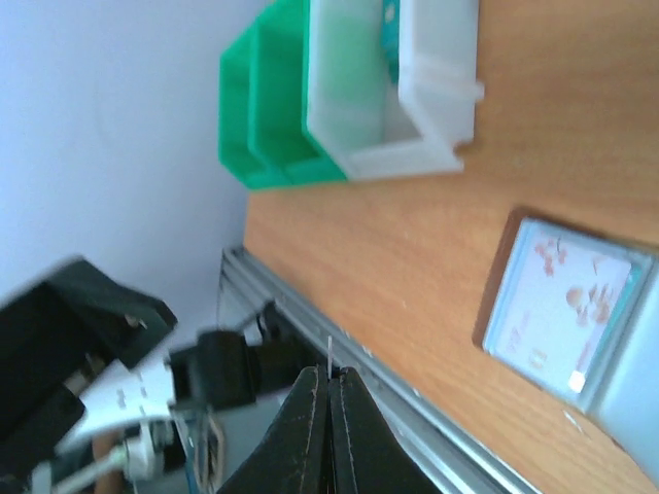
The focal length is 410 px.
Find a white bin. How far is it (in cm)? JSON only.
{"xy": [381, 129], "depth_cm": 37.2}
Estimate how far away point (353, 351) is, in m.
0.43
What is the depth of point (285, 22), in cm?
41.8
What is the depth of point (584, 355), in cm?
22.3
